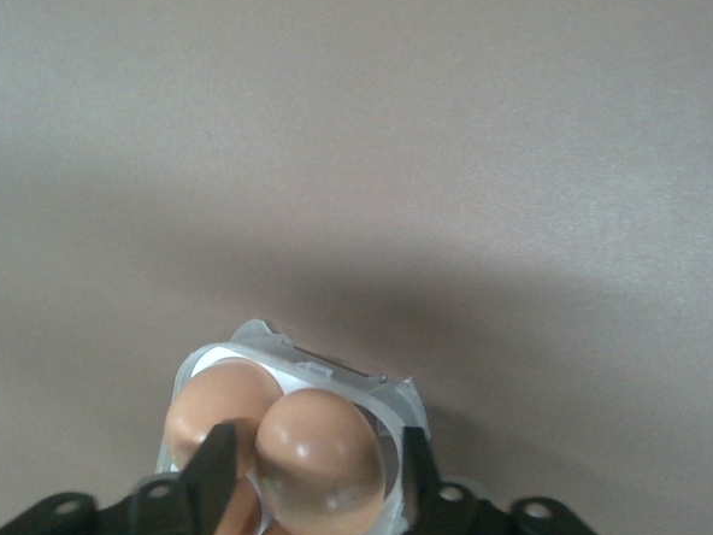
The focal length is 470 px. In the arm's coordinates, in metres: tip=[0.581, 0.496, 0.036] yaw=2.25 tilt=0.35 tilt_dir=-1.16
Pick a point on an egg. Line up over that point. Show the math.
Egg: at (322, 462)
Going straight down, the gripper lands at: (321, 452)
Gap right in the image ≈ 0.008 m
Gap up in the image ≈ 0.005 m, ignoring height (the point only appears below the landing spot because of the viewpoint)
Image right, in the arm's axes = (cos(yaw), sin(yaw)) = (cos(2.25), sin(2.25)) = (-0.628, 0.778)
Image up, in the arm's axes = (-sin(yaw), cos(yaw)) = (-0.778, -0.628)
Move = gap right × image right + gap up × image up = 0.008 × (-0.628, 0.778) + 0.005 × (-0.778, -0.628) = (-0.009, 0.003) m
Target = tip + move = (0.581, 0.496) + (-0.009, 0.003) = (0.572, 0.499) m
Distance to move = √((-0.009)² + 0.003²) = 0.009 m
Lined up already (within 0.02 m)? 0.009 < 0.02, so yes
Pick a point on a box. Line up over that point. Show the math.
Box: at (314, 362)
Going straight down, the gripper lands at: (321, 452)
Gap right in the image ≈ -0.017 m
Gap up in the image ≈ 0.025 m
Image right, in the arm's axes = (cos(yaw), sin(yaw)) = (cos(2.25), sin(2.25)) = (-0.628, 0.778)
Image up, in the arm's axes = (-sin(yaw), cos(yaw)) = (-0.778, -0.628)
Move = gap right × image right + gap up × image up = -0.017 × (-0.628, 0.778) + 0.025 × (-0.778, -0.628) = (-0.009, -0.029) m
Target = tip + move = (0.581, 0.496) + (-0.009, -0.029) = (0.572, 0.467) m
Distance to move = √((-0.009)² + (-0.029)²) = 0.030 m
Lined up already (within 0.02 m)? 0.030 ≥ 0.02, so no
